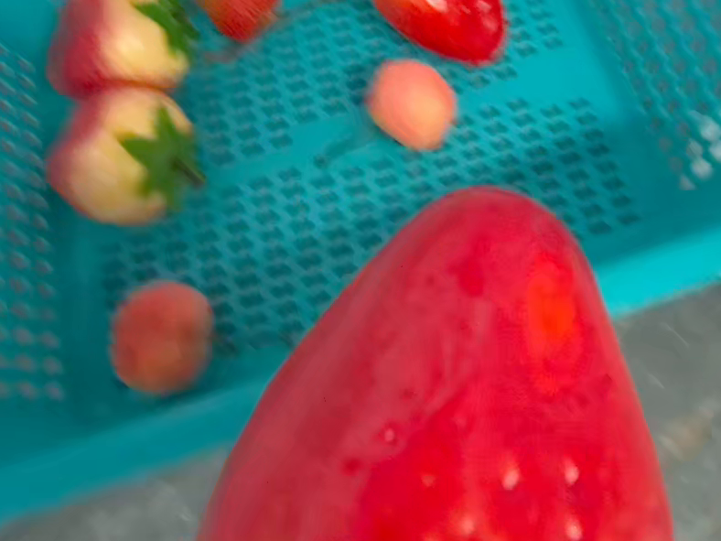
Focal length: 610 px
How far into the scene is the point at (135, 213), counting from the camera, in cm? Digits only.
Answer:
28.4
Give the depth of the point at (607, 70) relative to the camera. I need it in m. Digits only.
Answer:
0.303
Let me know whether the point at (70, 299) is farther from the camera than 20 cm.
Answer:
Yes.
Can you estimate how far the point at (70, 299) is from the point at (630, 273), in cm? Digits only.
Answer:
24.5
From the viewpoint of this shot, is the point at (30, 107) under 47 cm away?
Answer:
Yes.
